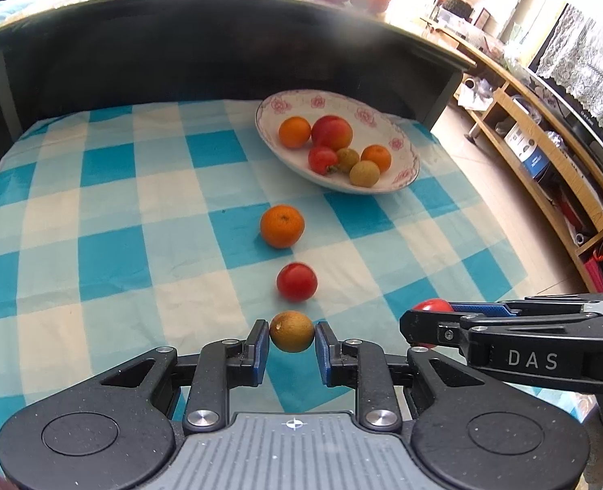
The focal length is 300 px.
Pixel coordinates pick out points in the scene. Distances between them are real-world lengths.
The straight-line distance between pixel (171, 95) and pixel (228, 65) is 8 cm.
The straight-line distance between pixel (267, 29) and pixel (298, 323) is 31 cm.
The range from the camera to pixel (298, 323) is 15 cm.
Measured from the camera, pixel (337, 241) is 26 cm away.
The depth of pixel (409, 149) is 32 cm.
